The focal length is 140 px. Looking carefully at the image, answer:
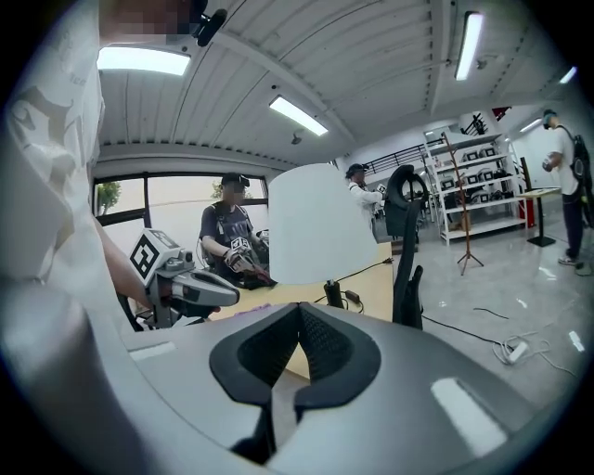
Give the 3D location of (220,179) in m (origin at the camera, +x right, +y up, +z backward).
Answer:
(-1.638, 1.124, -2.601)

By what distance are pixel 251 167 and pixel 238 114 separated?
4.552ft

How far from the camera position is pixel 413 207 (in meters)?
0.351

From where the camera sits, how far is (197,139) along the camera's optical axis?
1.756 m

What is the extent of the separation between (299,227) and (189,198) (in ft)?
9.185

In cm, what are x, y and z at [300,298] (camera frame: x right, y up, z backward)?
(0.5, -25.4, -51.7)

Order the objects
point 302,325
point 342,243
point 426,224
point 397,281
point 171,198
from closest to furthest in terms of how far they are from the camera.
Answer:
point 302,325
point 342,243
point 397,281
point 171,198
point 426,224

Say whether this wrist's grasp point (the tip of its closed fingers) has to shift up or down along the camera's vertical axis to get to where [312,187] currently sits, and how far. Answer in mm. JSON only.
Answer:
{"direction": "up", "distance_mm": 119}

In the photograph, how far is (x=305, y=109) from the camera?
1.819 meters

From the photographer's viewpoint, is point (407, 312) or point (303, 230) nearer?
point (303, 230)

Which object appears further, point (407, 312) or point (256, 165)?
point (256, 165)

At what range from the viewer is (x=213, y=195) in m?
2.451

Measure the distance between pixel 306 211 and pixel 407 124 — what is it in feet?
13.127

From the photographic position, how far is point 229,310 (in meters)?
0.523

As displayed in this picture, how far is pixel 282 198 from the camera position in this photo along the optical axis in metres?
0.209

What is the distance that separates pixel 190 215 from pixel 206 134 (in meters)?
1.401

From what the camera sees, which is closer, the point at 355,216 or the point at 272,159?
the point at 355,216

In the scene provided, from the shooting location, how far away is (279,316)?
83 millimetres

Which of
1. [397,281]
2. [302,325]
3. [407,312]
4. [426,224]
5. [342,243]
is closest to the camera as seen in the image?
[302,325]

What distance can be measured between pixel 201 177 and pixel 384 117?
13.084 ft

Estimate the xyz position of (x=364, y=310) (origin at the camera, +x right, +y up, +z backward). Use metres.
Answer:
(0.182, -0.215, -0.341)

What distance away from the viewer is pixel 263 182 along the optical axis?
343.4 cm

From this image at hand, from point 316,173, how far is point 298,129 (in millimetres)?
2894

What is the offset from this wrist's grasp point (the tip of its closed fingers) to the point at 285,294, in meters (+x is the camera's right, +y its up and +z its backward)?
(-0.052, -0.215, -0.474)

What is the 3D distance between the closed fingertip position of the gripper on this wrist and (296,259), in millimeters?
83

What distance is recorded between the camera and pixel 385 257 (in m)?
0.662

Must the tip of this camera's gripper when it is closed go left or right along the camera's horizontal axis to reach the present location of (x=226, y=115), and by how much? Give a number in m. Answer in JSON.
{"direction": "left", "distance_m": 1.039}
